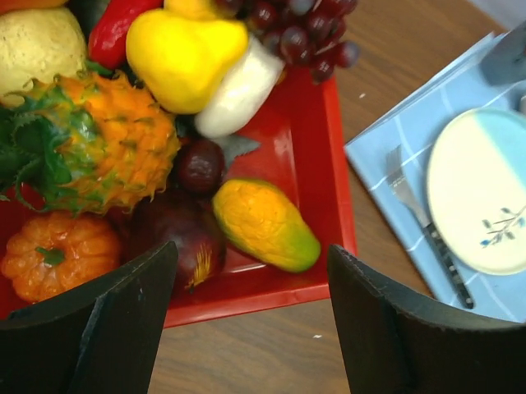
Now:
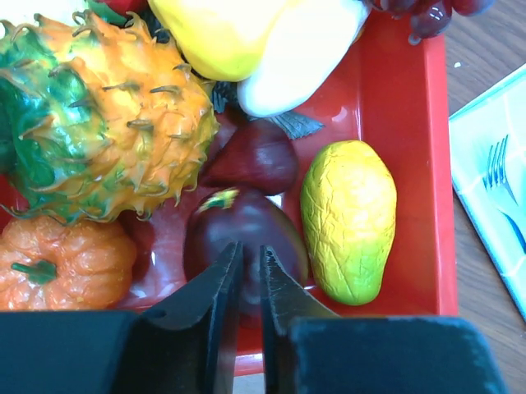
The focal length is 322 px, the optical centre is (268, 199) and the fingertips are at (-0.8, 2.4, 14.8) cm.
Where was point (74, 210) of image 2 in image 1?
[80, 203]
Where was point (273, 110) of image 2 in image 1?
[220, 133]
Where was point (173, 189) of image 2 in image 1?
[149, 188]
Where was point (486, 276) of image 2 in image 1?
[395, 252]
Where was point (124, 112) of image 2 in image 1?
[117, 134]
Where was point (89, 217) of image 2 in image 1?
[90, 209]
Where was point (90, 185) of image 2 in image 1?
[94, 184]
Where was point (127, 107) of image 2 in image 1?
[119, 131]
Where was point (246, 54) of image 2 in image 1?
[197, 97]
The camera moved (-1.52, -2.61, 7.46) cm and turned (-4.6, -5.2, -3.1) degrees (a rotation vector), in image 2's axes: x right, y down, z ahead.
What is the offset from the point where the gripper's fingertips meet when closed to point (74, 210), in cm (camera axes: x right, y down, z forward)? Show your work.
In image 1: (80, 203)
Lens distortion: small
With the camera's turn undone = (80, 203) rotated by (4.6, 5.2, 3.1) degrees = (117, 169)
Shift in x = 117 − 74 = 43 px
Pixels from centre = 117 − 268 = -151 px
Depth = (focal length × move right − pixels from centre × move ahead) / shift = (322 × (-1.52) − (-151) × 7.46) / 43 = (-489.44 − (-1126.46)) / 43 = 637.02 / 43 = 14.8 cm
Right of the camera = (x − centre x) × depth / focal length = (74 − 268) × 14.8 / 322 = -8.9 cm
Down from the camera = (y − centre y) × depth / focal length = (210 − 199) × 14.8 / 322 = 0.5 cm
Offset = (right, down, depth) − fingertips = (-8.9, 0.5, 14.8) − (-0.8, 2.4, 14.8) = (-8.1, -1.9, 0.0) cm
Between the fingers? no
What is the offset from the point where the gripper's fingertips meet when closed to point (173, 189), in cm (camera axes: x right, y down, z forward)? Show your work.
In image 1: (149, 188)
Lens distortion: small
With the camera's turn undone = (149, 188) rotated by (4.6, 5.2, 3.1) degrees = (182, 157)
Shift in y = 157 − 189 = -32 px
Pixels from centre = 157 − 199 = -42 px
Depth = (focal length × move down − pixels from centre × move ahead) / shift = (322 × (-2.61) − (-42) × 7.46) / (-32) = (-840.42 − (-313.32)) / (-32) = -527.1 / (-32) = 16.5 cm
Right of the camera = (x − centre x) × depth / focal length = (173 − 268) × 16.5 / 322 = -4.9 cm
Down from the camera = (y − centre y) × depth / focal length = (189 − 199) × 16.5 / 322 = -0.5 cm
Offset = (right, down, depth) − fingertips = (-4.9, -0.5, 16.5) − (-0.8, 2.4, 14.8) = (-4.1, -2.9, 1.7) cm
Between the fingers? no
